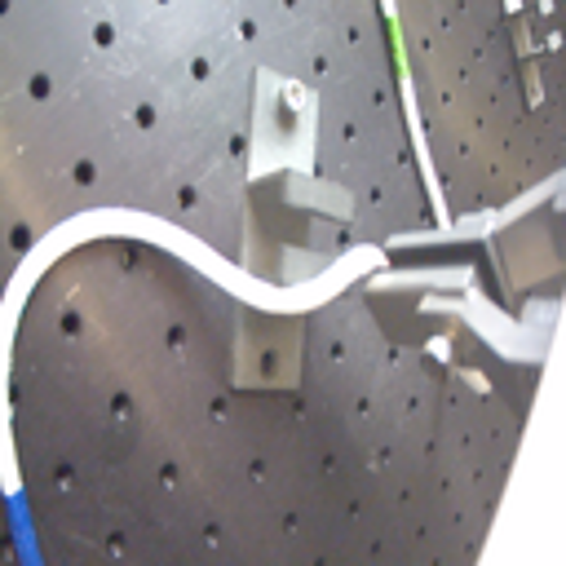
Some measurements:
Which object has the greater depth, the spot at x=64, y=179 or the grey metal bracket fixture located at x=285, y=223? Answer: That would be the grey metal bracket fixture located at x=285, y=223.
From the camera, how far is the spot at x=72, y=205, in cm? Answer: 12.8 centimeters, roughly.
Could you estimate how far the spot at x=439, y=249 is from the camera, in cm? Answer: It's about 12.4 centimeters away.
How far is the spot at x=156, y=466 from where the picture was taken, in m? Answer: It's roughly 0.143 meters from the lens.
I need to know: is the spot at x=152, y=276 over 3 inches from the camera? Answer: yep
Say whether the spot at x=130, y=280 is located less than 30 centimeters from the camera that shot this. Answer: yep
